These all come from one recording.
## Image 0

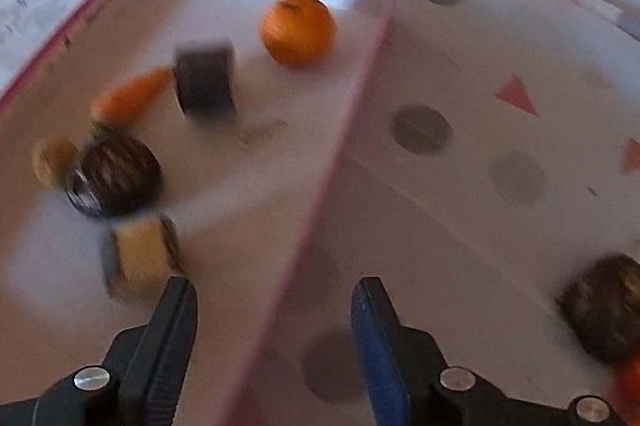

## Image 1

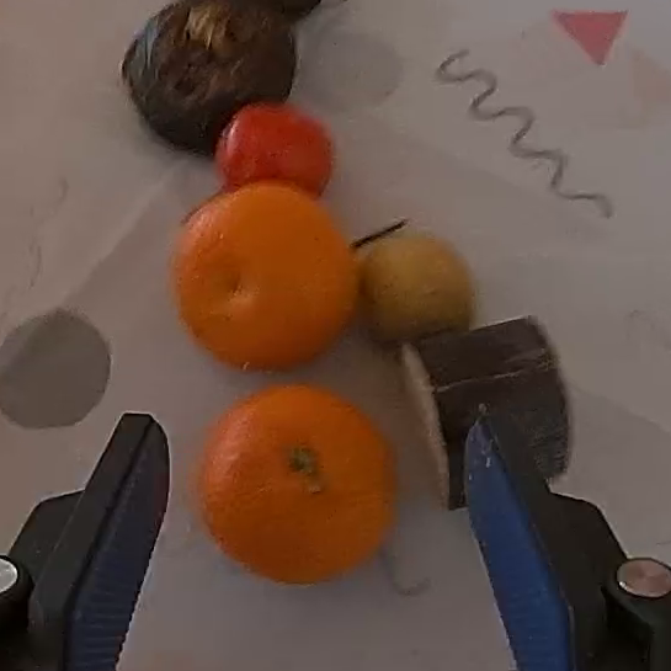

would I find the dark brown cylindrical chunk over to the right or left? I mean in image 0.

left

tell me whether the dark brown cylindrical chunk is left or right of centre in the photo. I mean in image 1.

right

